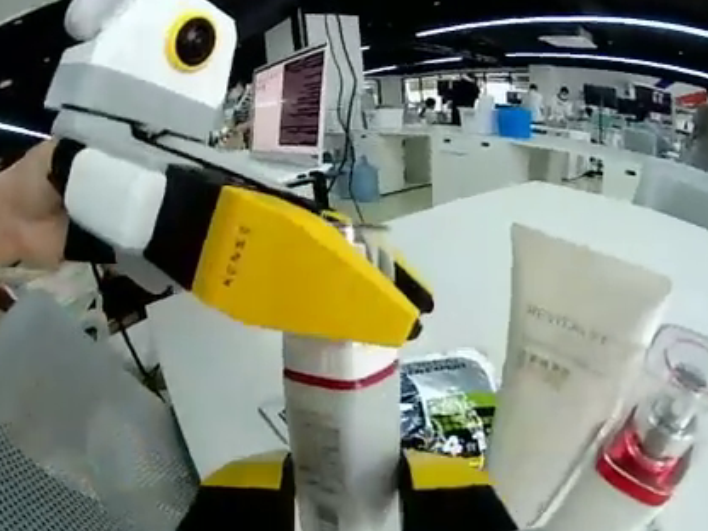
**Question:** I need to know: is the surface at (154, 33) over 5 centimeters from the camera? Return a boolean.
**Answer:** True

**Question:** The surface at (417, 302) vs the surface at (492, 130), which is nearer the lens?
**Answer:** The surface at (417, 302) sits closer.

**Question:** Which is further into the scene, the surface at (584, 409) or the surface at (155, 201)?
**Answer:** the surface at (584, 409)

**Question:** Identify the one closer to the camera: the surface at (296, 28) or the surface at (460, 479).
**Answer:** The surface at (460, 479) is the nearer one.

